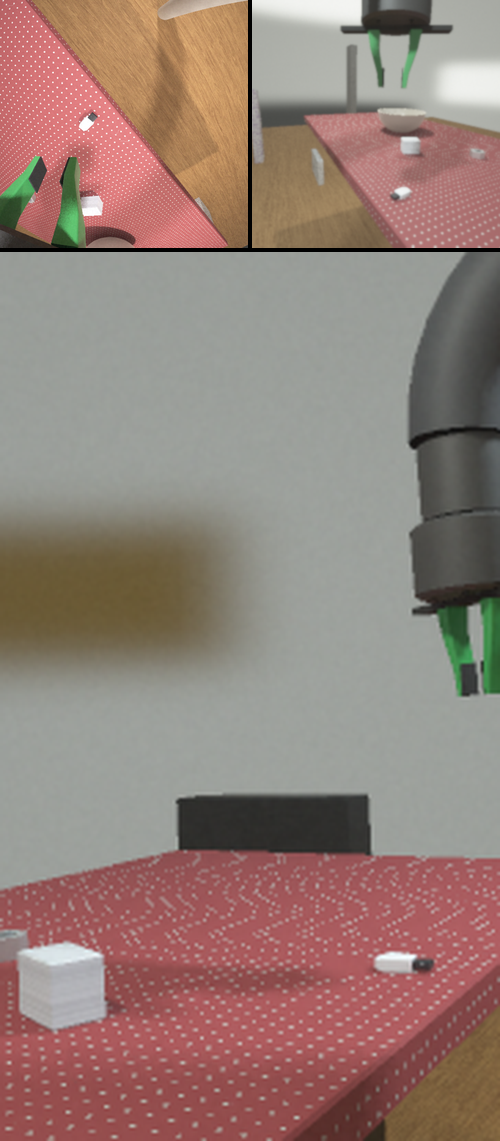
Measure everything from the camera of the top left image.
* **the block approach depth from fingertips (centimetres):** 14.0
* **tool tip to the plug along axis (centimetres):** 16.9
